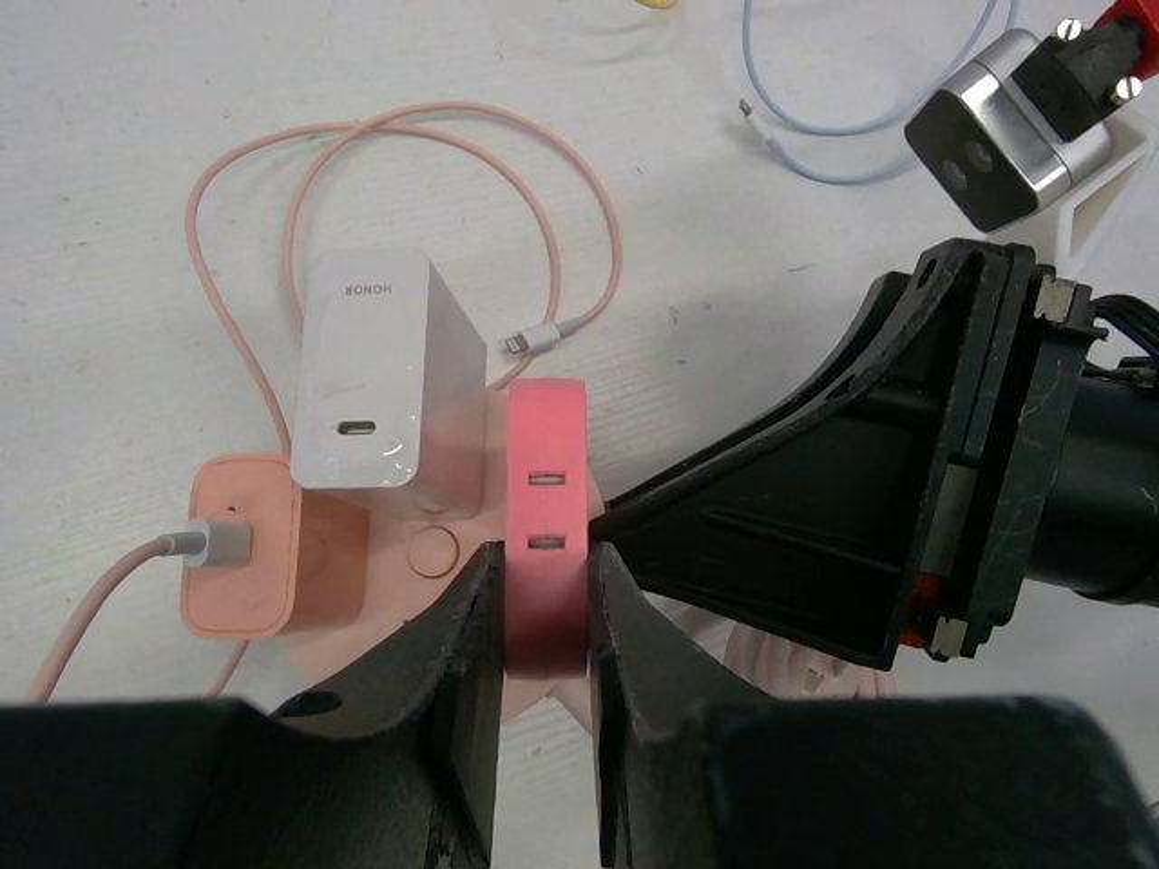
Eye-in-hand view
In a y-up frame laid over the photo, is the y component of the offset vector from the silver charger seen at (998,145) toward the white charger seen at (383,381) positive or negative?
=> negative
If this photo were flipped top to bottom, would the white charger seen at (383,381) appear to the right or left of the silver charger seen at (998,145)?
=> left
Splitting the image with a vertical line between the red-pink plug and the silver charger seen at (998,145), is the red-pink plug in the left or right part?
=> left
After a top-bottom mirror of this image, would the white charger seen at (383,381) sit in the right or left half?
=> left
